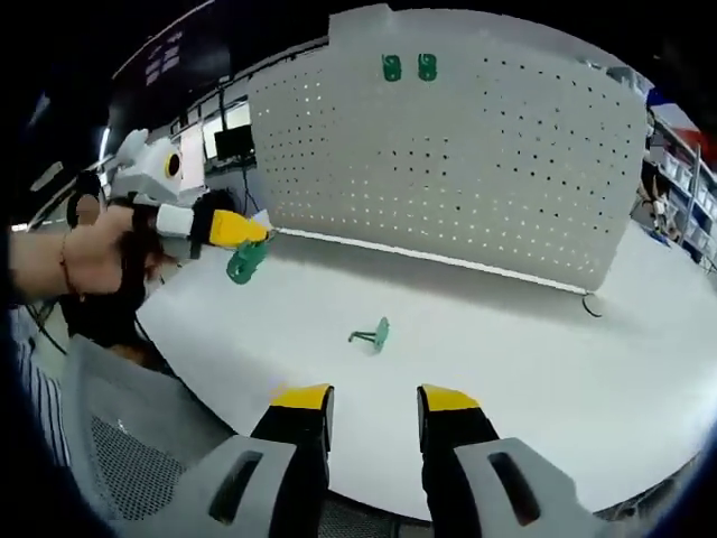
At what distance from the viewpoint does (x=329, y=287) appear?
35.9 cm

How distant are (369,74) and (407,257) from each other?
31.3cm

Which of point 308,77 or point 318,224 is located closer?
point 308,77

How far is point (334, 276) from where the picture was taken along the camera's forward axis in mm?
380

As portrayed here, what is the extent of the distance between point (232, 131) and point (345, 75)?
2.73 meters

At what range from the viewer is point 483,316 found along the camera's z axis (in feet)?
0.95

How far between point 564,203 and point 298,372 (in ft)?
1.36

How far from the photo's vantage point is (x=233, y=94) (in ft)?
10.13

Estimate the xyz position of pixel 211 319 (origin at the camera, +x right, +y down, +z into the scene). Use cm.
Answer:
(-25.6, 7.2, 30.9)

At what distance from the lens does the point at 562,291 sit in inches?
12.15

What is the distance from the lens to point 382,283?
1.178 feet

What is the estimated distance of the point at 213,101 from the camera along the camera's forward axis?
10.432 feet

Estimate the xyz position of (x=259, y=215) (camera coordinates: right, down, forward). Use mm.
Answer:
(-339, -178, 642)

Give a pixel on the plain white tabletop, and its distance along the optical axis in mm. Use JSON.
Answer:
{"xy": [504, 370], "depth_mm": 221}

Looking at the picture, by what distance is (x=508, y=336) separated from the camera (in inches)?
10.16

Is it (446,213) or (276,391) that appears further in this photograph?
(446,213)

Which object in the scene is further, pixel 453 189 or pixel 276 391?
pixel 453 189

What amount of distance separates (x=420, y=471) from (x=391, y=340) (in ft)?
0.51

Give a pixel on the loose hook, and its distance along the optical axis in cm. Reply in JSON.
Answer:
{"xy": [374, 336], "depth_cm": 27.6}
